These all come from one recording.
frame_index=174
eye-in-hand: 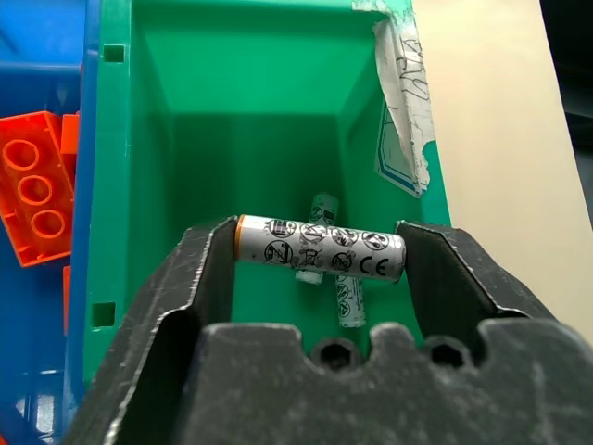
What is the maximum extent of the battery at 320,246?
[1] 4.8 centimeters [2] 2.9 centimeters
1
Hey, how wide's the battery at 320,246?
1.3 centimeters.
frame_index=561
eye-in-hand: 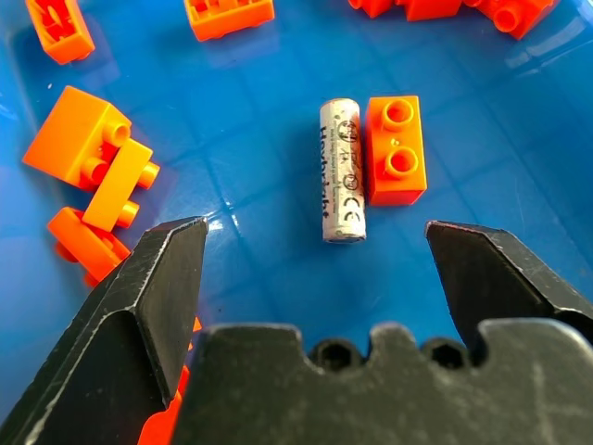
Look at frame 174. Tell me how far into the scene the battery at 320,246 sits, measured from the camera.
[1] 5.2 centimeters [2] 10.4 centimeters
2
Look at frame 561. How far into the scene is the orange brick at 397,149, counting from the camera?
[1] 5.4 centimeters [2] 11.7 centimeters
2
